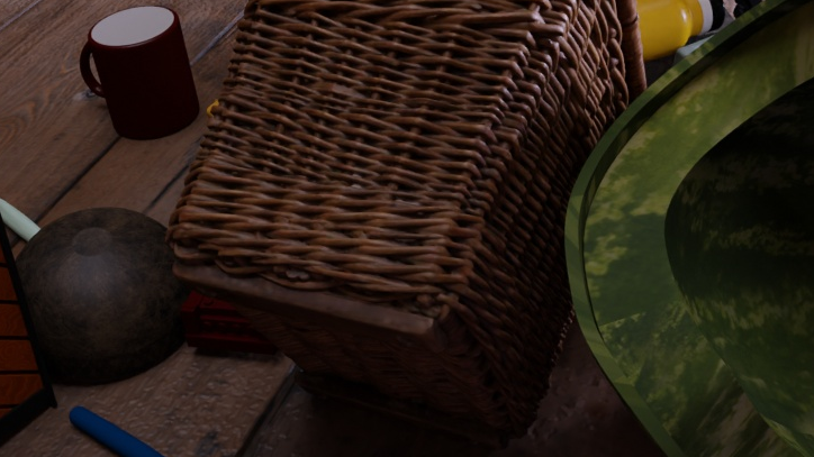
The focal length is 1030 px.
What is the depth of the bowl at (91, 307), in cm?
62.8
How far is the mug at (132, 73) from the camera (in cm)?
83.7
